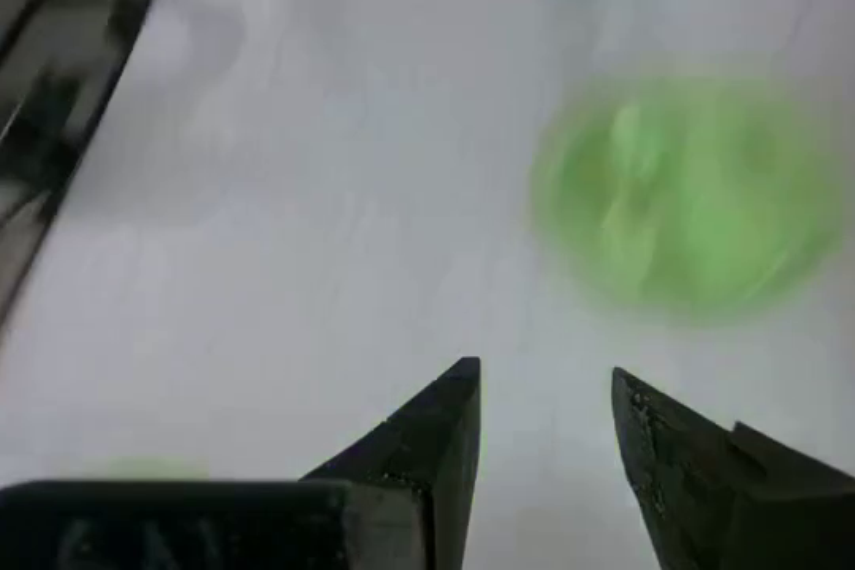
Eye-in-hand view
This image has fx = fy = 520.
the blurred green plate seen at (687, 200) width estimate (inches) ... 6.2
